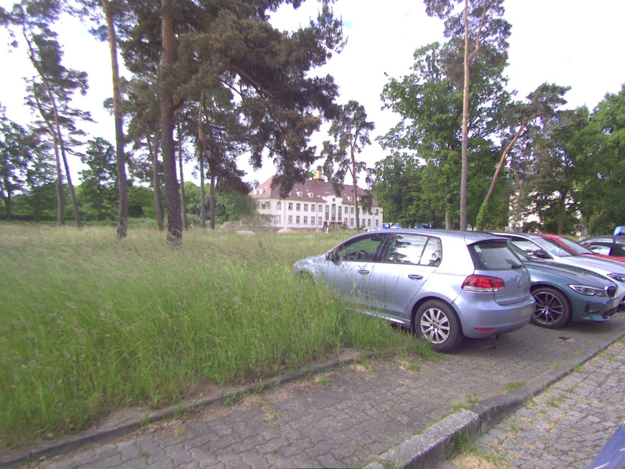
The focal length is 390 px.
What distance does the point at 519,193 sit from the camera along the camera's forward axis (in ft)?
161

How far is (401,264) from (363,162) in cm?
5978

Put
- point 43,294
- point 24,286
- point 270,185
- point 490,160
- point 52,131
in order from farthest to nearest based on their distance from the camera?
1. point 490,160
2. point 52,131
3. point 270,185
4. point 43,294
5. point 24,286

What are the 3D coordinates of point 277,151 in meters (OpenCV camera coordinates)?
(-0.96, -2.23, 10.81)

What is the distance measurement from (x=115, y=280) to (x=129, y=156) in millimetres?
51072

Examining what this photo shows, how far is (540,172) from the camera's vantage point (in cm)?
4868

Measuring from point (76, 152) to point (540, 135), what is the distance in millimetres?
55233

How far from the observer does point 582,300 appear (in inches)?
229

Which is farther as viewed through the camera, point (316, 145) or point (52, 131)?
point (52, 131)

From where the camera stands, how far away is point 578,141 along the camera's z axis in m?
57.6

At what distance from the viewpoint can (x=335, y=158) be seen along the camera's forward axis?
6375cm

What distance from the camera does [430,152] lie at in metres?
50.6

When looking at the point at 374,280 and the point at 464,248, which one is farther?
the point at 374,280

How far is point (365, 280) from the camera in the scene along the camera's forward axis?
17.4 feet

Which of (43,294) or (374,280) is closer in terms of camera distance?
(43,294)

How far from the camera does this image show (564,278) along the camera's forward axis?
5.97 meters

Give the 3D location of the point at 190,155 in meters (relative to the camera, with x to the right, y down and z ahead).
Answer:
(-3.83, -2.39, 12.34)

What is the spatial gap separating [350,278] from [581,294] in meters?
3.79

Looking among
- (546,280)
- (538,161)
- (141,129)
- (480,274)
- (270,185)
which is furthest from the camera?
(538,161)

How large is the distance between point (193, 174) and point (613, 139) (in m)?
71.8

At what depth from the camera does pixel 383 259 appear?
219 inches

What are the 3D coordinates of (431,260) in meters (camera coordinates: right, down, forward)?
(1.53, 0.32, 4.93)

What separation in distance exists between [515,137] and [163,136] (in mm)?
47847
